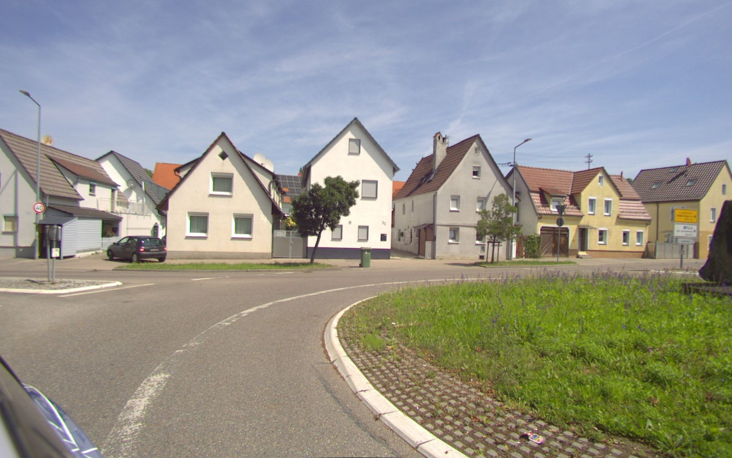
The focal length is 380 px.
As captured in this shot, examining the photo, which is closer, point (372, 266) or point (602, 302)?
point (602, 302)

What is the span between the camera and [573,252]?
3134cm

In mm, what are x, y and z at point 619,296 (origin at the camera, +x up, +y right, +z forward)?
(-1198, 4638, 6814)

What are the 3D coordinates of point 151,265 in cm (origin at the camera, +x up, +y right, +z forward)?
(-181, -1017, 1854)

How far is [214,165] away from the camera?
2333 cm

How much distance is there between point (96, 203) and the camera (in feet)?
90.1

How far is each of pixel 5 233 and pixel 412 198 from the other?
26.1 meters

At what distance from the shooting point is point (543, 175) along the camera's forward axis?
33.2 metres

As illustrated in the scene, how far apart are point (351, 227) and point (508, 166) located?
12.5m

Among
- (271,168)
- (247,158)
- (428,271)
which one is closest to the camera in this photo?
(428,271)

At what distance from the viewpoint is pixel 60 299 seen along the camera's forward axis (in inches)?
372

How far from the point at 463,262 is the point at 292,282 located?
14845 mm

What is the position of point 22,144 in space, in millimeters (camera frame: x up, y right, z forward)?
(4910, -20413, 22969)

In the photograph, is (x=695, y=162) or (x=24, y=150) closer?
(x=24, y=150)

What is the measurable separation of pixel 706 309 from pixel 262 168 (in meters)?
23.6

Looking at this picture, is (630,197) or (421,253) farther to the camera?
(630,197)

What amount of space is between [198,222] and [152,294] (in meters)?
14.1

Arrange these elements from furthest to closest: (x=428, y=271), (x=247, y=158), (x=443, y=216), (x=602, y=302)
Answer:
(x=443, y=216), (x=247, y=158), (x=428, y=271), (x=602, y=302)

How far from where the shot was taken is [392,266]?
21224mm

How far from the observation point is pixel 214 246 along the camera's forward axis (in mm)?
23305

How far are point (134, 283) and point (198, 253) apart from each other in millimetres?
10560

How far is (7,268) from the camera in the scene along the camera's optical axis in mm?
17777

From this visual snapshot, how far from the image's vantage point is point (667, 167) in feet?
135
